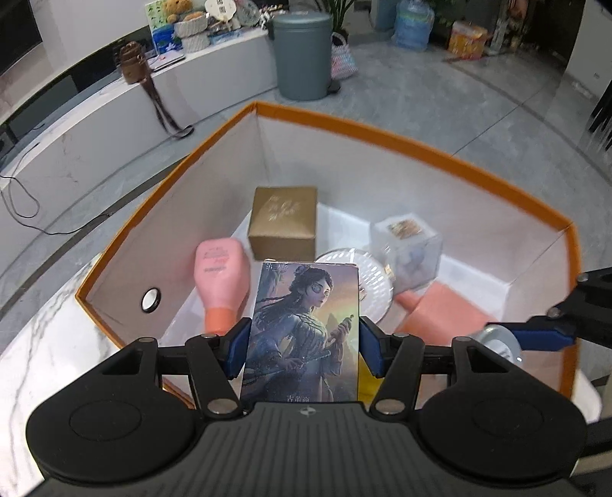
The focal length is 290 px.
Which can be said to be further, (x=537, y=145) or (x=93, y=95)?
(x=537, y=145)

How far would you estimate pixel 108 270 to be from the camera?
15.4 centimetres

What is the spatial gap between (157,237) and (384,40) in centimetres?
231.3

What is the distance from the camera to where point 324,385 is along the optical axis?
0.359 feet

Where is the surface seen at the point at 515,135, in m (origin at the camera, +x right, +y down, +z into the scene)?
(1.061, -0.607, 1.069)

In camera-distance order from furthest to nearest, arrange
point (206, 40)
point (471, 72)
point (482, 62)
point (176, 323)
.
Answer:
point (482, 62), point (471, 72), point (206, 40), point (176, 323)

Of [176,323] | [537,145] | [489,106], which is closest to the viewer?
[176,323]

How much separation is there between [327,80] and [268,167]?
1094mm

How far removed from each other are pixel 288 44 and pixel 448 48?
168.7 cm

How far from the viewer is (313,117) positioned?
0.226m

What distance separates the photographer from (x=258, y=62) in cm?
105.6

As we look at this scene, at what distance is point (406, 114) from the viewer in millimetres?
1092

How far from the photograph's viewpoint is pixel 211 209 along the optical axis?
0.238 meters

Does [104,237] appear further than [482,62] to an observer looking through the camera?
No

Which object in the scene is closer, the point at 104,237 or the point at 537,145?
the point at 104,237

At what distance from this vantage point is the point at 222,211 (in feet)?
0.822

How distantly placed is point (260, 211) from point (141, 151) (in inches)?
42.38

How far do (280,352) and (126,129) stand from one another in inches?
45.64

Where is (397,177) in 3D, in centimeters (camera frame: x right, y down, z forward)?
(7.9, -6.7, 23.5)

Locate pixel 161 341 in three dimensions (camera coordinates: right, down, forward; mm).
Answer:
(-127, 76, 220)

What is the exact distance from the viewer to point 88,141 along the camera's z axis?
0.787 metres

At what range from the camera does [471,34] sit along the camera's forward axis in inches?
56.67

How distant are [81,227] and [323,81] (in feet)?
3.840
